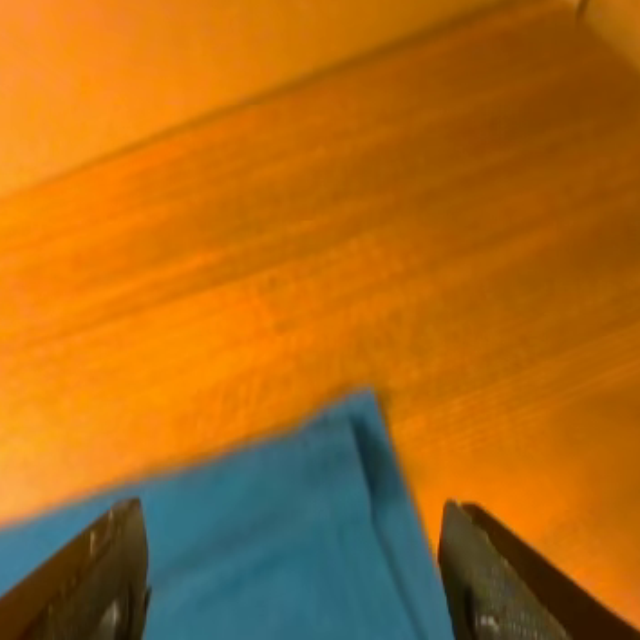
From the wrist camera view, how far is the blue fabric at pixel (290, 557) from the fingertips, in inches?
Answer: The Euclidean distance from the gripper fingertips to the blue fabric at pixel (290, 557) is 8.2 inches.
